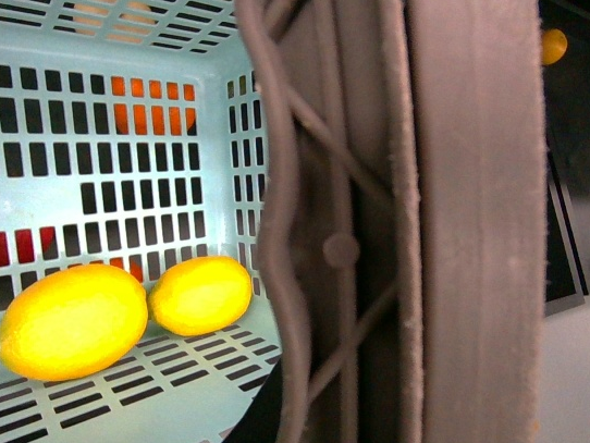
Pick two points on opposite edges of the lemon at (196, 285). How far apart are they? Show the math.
Physical span ≈ 5.3 cm
Endpoints: (188, 260), (212, 331)
Span in pixels = √((212 - 188)² + (331 - 260)²) = 75 px
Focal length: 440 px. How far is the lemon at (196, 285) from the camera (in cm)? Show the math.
Distance from the camera = focal length × physical span / span in pixels = 440 × 5.3 / 75 = 31.1 cm
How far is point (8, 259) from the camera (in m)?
0.272
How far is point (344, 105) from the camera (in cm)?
7.4
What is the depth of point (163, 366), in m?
0.280
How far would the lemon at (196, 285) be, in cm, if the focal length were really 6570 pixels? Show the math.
Distance from the camera = focal length × physical span / span in pixels = 6570 × 5.3 / 75 = 464.3 cm
